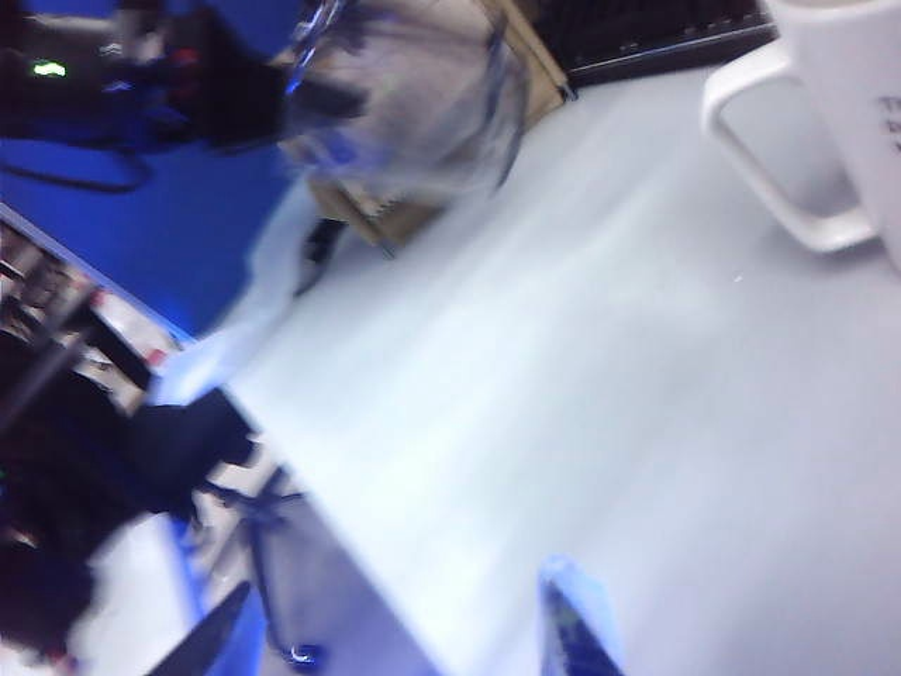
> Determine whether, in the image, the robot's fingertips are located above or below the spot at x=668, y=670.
In the image, the robot's fingertips are above the spot at x=668, y=670.
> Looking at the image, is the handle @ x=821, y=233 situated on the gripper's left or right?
I'd say right.
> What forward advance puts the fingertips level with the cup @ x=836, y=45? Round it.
It's 11cm.
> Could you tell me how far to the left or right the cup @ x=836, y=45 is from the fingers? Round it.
My estimate is 10cm to the right.
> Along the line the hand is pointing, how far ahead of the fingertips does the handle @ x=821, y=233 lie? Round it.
16cm.
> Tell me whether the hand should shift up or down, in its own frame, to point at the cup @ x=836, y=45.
Go up.
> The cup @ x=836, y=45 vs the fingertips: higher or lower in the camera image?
The cup @ x=836, y=45 is higher in the camera image.
